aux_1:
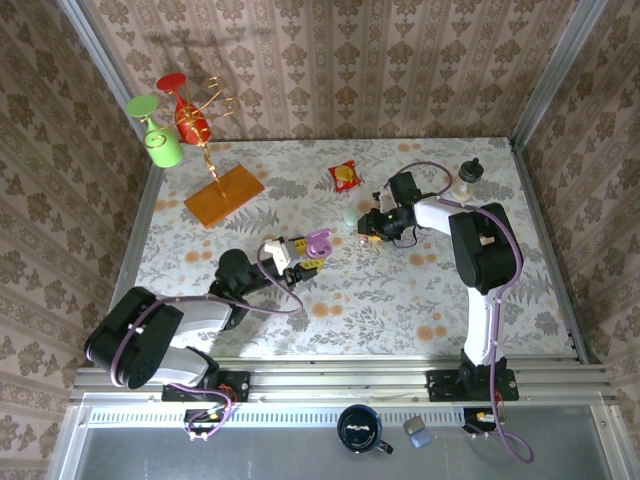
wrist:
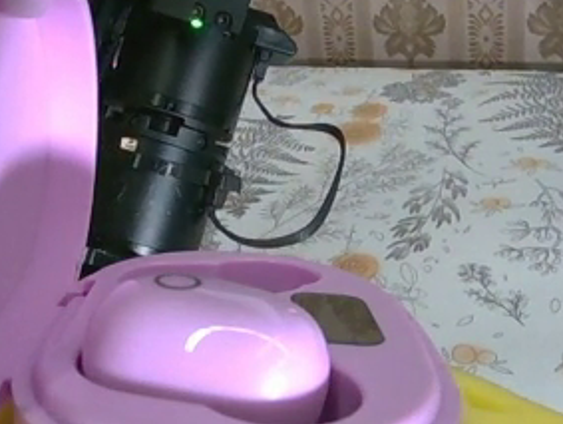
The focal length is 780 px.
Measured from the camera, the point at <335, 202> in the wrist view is 0.51 m away.
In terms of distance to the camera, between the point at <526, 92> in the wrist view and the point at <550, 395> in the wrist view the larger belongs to the point at <526, 92> in the wrist view.
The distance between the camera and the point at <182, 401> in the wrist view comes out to 0.06 m.
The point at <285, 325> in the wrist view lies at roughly 0.07 m from the camera.
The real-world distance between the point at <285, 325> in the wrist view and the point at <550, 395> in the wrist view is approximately 0.31 m.
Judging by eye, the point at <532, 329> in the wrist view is 0.39 m from the camera.
